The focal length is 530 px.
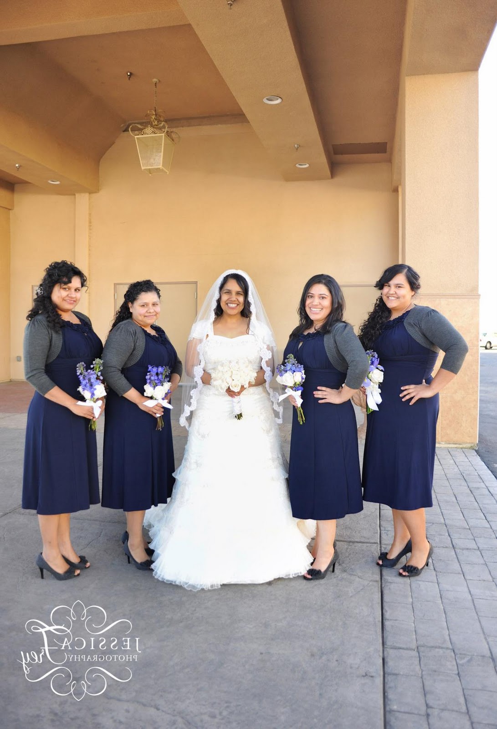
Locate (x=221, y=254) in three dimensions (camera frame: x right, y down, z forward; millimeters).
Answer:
(-597, -2415, 11656)

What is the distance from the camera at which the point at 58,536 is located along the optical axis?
3.47 meters

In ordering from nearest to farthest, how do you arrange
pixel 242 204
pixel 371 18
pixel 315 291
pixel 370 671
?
pixel 370 671, pixel 315 291, pixel 371 18, pixel 242 204

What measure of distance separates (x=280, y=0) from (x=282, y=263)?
6.50 m

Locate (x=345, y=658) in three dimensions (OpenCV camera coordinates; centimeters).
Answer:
(46, 139, 252)

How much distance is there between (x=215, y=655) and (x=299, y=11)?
6579 millimetres

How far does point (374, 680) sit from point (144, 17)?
697 centimetres

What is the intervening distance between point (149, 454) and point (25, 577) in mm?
1081

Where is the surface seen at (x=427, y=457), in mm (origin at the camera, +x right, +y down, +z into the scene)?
(1118, 580, 3320)

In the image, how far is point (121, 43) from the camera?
8.10 metres

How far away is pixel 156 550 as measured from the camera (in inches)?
139

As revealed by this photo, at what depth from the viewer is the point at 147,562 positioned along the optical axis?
3.50 meters

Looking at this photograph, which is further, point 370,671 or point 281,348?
point 281,348

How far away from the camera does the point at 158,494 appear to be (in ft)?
11.8

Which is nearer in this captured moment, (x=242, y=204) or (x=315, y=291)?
(x=315, y=291)

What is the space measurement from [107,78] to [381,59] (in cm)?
488

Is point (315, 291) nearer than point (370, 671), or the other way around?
point (370, 671)

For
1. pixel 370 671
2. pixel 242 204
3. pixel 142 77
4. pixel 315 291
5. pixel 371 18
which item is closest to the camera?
pixel 370 671

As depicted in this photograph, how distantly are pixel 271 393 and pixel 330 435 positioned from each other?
66 cm

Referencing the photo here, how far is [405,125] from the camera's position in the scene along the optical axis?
6.69 metres

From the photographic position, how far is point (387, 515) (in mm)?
4535

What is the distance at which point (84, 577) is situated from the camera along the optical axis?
337cm

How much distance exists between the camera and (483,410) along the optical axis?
997 cm
